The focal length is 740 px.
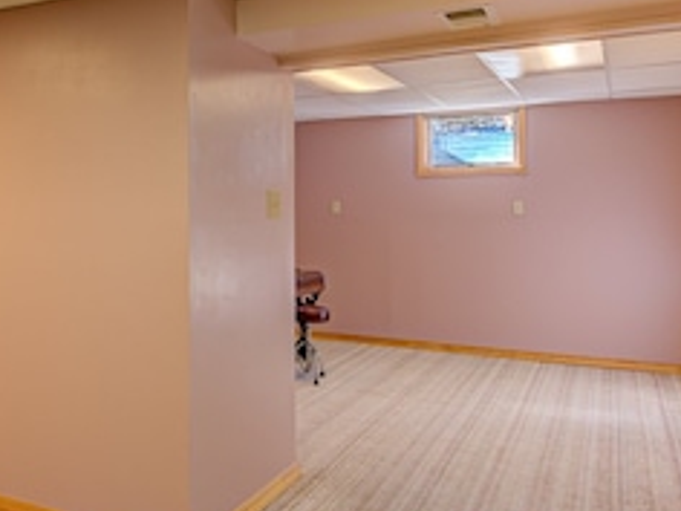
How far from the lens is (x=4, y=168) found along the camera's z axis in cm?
298

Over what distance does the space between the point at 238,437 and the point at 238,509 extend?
0.30 metres

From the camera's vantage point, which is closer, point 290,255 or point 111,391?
point 111,391

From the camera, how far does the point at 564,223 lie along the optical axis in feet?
23.4

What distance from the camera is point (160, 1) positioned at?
2.72m

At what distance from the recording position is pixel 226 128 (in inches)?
119

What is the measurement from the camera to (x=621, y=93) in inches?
258

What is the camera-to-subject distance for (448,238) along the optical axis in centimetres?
745

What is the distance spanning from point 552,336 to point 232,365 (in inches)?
180

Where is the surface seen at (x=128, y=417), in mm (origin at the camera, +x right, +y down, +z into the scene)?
(-849, 639, 2857)

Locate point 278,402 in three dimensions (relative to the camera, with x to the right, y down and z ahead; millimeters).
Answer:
(-336, 689, 3613)

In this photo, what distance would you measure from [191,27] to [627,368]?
5321 mm

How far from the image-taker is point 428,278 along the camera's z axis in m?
7.50

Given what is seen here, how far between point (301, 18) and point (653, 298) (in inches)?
189

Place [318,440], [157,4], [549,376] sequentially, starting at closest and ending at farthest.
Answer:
[157,4] → [318,440] → [549,376]

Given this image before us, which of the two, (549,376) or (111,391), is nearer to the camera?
(111,391)

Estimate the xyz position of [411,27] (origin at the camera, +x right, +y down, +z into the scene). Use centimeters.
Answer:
(25, -95, 321)

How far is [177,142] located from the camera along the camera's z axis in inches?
108

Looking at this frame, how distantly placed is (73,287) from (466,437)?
2723mm

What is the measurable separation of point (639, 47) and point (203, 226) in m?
2.79

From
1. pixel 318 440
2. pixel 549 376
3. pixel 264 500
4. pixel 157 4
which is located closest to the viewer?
pixel 157 4

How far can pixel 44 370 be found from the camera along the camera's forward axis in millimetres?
2965

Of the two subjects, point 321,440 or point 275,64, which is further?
point 321,440
